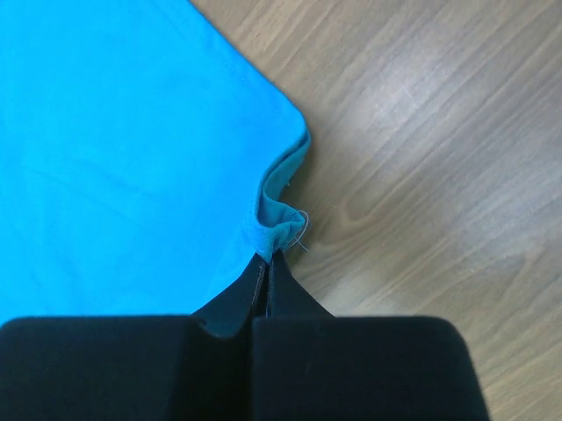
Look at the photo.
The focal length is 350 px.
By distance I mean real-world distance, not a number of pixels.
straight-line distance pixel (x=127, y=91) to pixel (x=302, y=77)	4.9in.
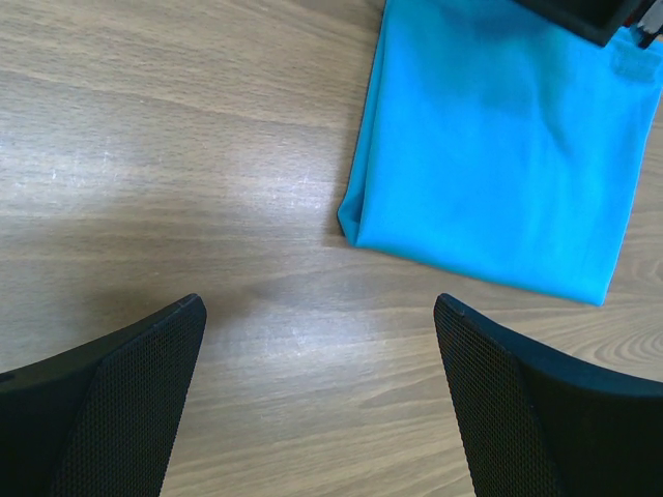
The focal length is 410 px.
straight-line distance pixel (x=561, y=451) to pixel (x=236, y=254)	5.9in.
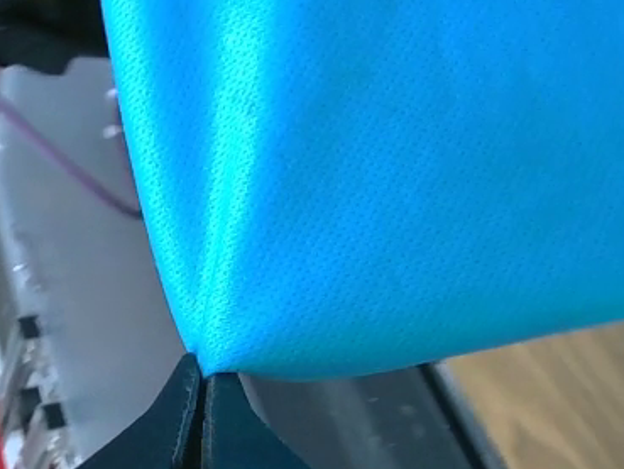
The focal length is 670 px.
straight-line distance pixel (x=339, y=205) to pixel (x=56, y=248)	24.8in.
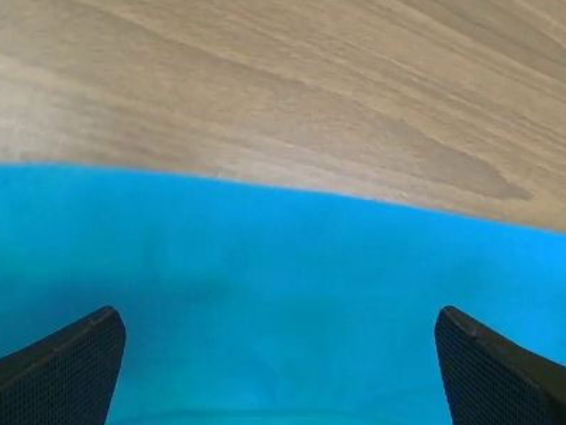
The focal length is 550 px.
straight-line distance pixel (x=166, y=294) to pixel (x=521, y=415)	6.1in.
